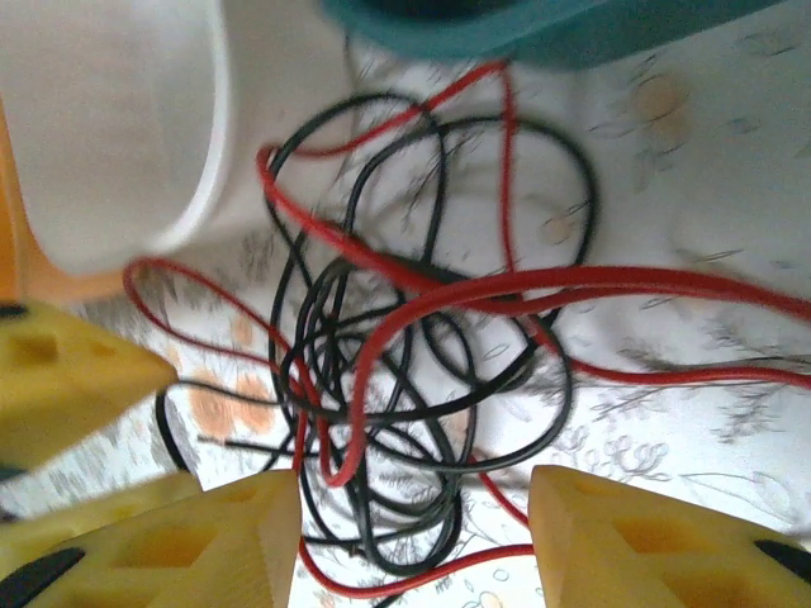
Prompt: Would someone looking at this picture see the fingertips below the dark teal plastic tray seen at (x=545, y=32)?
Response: Yes.

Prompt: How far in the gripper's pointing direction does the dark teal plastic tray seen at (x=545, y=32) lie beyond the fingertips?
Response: 2.0 cm.

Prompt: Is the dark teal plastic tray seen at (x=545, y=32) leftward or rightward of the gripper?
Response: Right.

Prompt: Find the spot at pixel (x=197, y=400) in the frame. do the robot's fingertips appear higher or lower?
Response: Lower.

